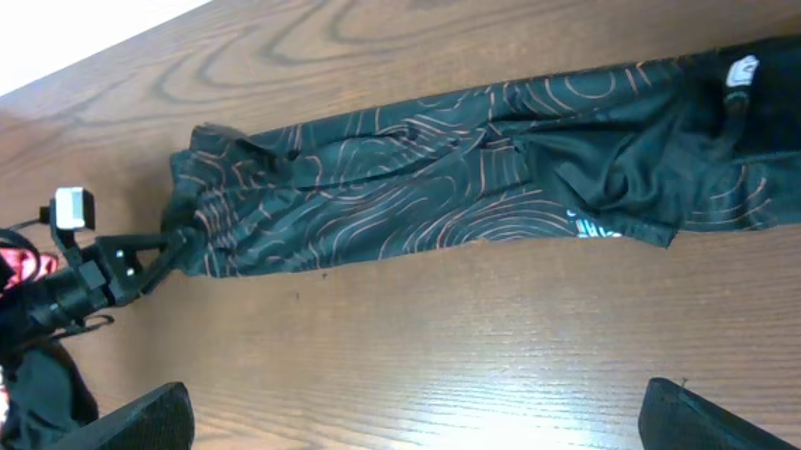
The lateral correction needed for the fabric at pixel (703,142) is to the right.
The gripper is lined up with the white logo at pixel (741,76) once it moves 0.19 m right and 0.05 m up.
The gripper's remaining advance to be level with the white logo at pixel (741,76) is 0.22 m.
The camera sees the fabric at pixel (703,142) at a depth of 0.28 m.
